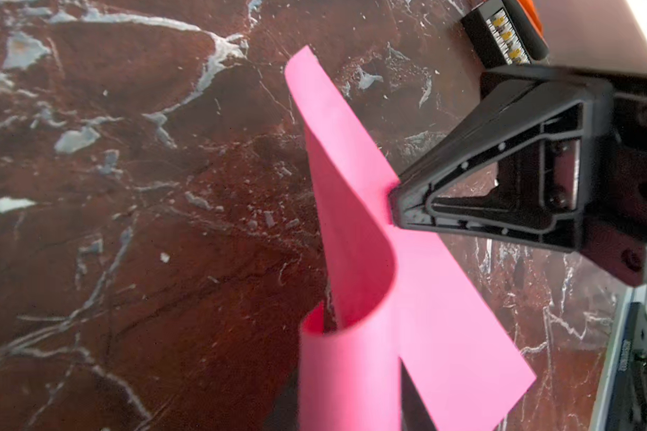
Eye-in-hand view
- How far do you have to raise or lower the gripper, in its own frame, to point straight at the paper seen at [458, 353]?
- You'd move 0.041 meters down.
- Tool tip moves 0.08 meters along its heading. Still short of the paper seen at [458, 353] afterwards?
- no
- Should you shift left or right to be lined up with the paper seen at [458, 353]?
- The paper seen at [458, 353]? right.
